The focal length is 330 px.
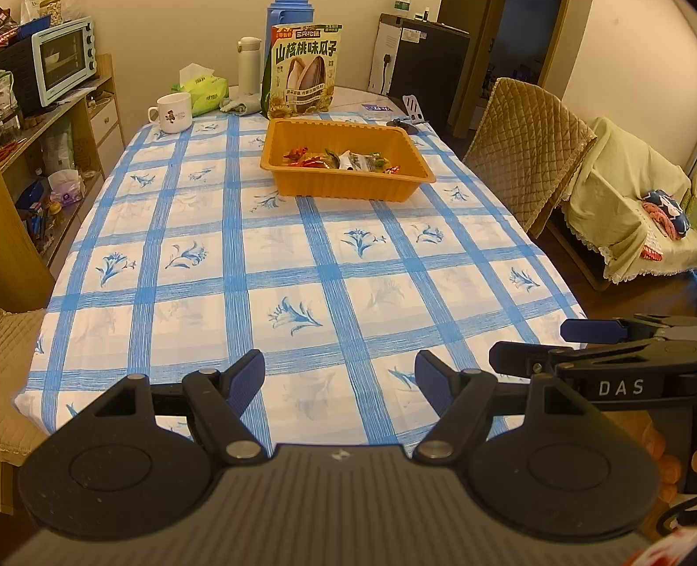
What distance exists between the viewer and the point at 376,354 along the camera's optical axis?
1.147 ft

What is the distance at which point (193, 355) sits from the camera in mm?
312

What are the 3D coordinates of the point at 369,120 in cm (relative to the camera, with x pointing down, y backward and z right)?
(-43.4, -80.1, 5.9)

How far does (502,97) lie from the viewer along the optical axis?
93.2 cm

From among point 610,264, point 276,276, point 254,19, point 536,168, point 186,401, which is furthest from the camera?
point 610,264

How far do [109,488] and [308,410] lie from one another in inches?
10.64

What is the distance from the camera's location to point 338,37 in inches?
25.18

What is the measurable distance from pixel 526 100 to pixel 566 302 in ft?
2.62

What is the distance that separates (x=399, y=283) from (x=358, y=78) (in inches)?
52.02

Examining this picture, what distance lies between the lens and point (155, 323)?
327 millimetres

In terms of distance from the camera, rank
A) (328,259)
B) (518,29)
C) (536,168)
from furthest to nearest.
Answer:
(518,29) → (536,168) → (328,259)

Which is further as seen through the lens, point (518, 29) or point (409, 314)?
point (518, 29)

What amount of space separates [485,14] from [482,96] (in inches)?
39.98

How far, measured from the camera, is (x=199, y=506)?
42 mm

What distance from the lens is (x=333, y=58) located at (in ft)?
2.24

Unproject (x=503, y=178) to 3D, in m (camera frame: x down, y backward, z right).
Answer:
(-0.366, -1.027, 0.550)

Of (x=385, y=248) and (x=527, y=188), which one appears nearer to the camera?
(x=385, y=248)

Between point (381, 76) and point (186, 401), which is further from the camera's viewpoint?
point (381, 76)

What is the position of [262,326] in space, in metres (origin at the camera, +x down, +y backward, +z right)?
(0.048, -0.350, -0.094)

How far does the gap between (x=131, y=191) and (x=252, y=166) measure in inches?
9.20

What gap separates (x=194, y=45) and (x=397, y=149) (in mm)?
1149

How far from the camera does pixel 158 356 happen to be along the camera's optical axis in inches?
11.89

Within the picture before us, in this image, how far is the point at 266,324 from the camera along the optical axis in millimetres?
352
